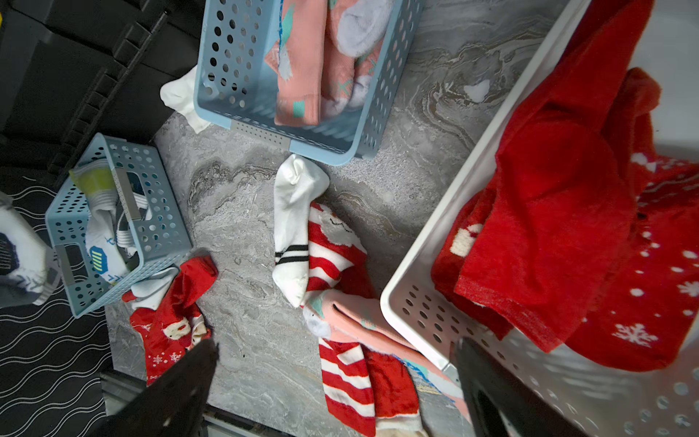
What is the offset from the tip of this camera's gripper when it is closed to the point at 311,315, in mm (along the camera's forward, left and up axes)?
(154, 29, -46)

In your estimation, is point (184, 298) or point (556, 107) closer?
point (556, 107)

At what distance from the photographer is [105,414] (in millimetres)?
618

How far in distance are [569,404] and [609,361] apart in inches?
1.82

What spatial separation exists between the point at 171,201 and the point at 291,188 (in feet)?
0.830

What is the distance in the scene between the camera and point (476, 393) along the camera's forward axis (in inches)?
3.32

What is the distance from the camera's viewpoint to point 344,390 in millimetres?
307

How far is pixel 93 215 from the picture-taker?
1.312 feet

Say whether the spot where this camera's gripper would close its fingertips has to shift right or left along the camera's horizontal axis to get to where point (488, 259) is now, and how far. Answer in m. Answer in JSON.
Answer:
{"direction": "right", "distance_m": 0.113}

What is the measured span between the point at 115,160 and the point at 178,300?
0.223 meters

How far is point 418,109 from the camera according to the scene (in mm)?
253

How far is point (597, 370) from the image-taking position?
0.209m

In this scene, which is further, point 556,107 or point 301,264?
point 301,264

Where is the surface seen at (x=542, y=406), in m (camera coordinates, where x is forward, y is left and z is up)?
(0.062, -0.052, -0.046)

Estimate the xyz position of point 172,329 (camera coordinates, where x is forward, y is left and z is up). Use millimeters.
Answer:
(400, 273, -177)

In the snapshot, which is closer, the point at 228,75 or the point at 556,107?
the point at 556,107

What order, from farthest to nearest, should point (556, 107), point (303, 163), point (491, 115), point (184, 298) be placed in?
point (184, 298) > point (303, 163) > point (491, 115) > point (556, 107)

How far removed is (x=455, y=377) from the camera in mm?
180

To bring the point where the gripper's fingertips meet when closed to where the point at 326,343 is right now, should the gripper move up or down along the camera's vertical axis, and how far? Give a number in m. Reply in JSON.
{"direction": "down", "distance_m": 0.105}

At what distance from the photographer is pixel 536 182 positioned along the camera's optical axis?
158mm

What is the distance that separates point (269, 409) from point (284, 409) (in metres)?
0.031

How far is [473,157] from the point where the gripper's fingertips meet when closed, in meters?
0.143

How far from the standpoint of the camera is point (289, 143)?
8.82 inches

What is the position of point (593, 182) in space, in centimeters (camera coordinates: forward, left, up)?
(14.0, -14.6, 1.7)

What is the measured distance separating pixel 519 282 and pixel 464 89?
0.168 metres

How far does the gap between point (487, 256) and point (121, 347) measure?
775 mm

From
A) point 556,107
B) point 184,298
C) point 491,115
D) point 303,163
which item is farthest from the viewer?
point 184,298
